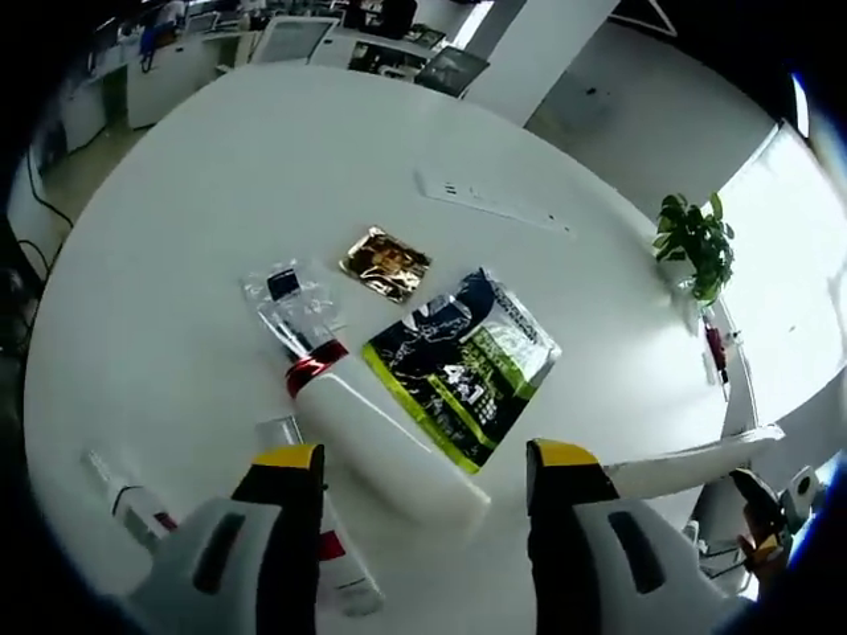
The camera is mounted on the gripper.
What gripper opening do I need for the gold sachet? 6 cm
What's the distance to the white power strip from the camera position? 35 cm
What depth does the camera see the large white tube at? 12 cm
